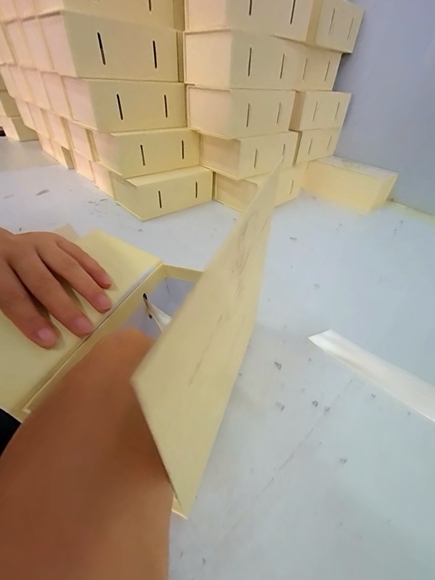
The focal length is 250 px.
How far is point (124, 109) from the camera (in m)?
0.376
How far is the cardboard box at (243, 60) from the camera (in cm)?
40.5
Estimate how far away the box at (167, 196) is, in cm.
46.7
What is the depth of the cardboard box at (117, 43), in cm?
36.9
